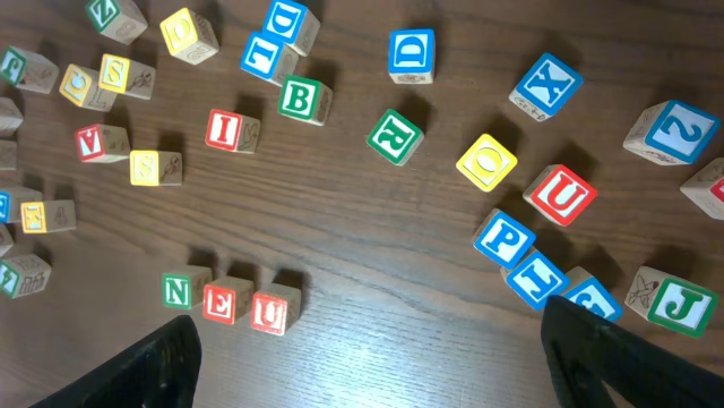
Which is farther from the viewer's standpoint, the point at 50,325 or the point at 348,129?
the point at 50,325

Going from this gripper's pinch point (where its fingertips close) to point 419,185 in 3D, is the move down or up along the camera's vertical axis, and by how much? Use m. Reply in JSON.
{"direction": "up", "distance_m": 0.048}

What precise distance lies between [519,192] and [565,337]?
0.202 m

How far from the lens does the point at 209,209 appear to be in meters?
0.339

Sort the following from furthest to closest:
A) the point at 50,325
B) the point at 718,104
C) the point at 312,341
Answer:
the point at 50,325, the point at 312,341, the point at 718,104

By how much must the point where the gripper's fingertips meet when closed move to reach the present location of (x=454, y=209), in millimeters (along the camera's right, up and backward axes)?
(74, 29, -189)

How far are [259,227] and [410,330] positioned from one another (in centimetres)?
15.6

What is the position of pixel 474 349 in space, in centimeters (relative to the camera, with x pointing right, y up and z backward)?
(9.1, -11.5, -28.7)

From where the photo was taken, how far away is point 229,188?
1.090 feet

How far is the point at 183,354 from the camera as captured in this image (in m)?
0.089

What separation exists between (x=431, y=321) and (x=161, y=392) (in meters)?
0.242

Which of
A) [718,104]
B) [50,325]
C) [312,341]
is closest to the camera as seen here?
[718,104]

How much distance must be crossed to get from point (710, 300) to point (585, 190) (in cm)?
9.6

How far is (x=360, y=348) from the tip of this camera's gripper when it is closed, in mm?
233

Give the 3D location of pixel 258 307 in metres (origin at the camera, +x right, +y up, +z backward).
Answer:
(-0.081, -0.086, -0.298)

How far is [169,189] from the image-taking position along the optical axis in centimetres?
34.9

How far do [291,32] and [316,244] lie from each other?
0.554ft

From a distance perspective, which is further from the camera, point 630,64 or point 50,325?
point 50,325

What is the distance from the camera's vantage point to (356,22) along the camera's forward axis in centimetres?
29.3

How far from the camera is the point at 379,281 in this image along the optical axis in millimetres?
302

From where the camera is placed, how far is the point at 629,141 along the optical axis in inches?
9.56

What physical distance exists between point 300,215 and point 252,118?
0.091 meters

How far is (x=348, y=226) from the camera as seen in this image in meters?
0.306

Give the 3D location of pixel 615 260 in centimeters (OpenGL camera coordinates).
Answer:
(18.2, -4.1, -25.7)

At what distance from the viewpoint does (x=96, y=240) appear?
37.5 centimetres

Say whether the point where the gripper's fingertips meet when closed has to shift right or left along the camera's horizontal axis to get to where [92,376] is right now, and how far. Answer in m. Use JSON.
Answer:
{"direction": "left", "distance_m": 0.048}
